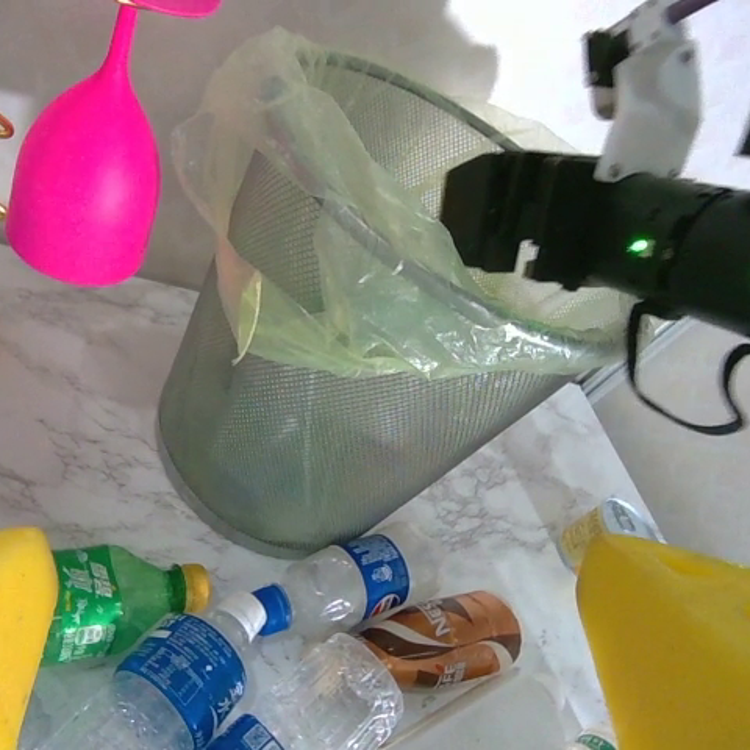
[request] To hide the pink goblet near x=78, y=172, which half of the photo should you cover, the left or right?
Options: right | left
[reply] left
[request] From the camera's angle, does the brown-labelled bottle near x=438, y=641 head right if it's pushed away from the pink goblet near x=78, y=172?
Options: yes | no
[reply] yes
